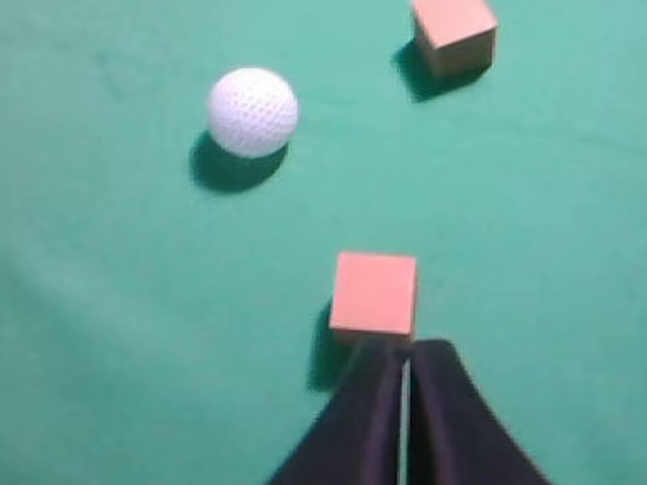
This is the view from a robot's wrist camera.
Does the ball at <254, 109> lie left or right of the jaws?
Left
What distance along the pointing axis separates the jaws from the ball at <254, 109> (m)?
0.223 metres
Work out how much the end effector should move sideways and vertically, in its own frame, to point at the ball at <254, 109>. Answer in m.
Left 0.056 metres and down 0.052 metres
